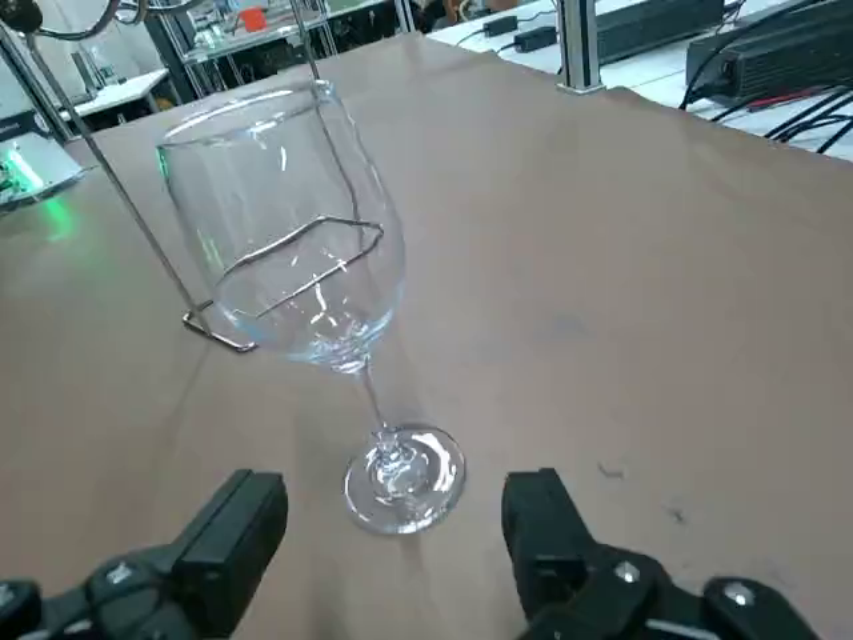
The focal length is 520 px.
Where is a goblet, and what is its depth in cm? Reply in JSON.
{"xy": [288, 219], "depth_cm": 16.8}
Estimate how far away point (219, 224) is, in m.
0.165
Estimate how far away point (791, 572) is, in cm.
20.2
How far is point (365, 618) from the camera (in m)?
0.228
